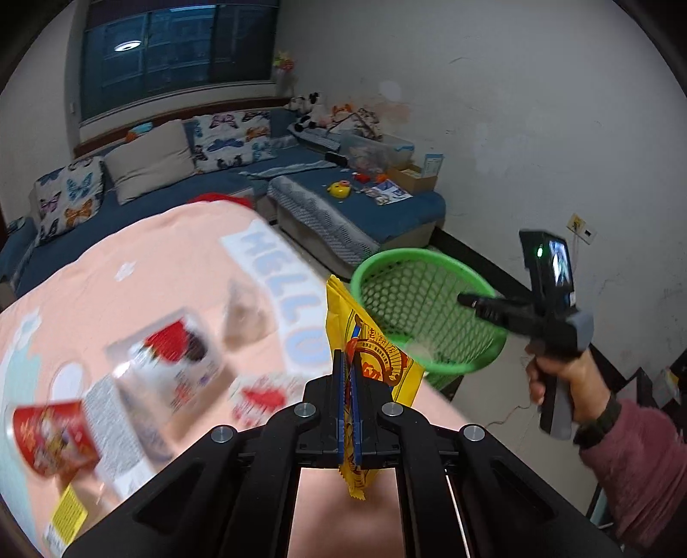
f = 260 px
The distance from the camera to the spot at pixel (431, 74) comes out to 44.4 inches.
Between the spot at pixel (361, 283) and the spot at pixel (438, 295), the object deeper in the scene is the spot at pixel (438, 295).
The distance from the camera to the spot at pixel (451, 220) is 60.8 inches.
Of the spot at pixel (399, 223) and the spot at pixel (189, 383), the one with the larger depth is the spot at pixel (399, 223).
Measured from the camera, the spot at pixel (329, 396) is 3.5 inches away.
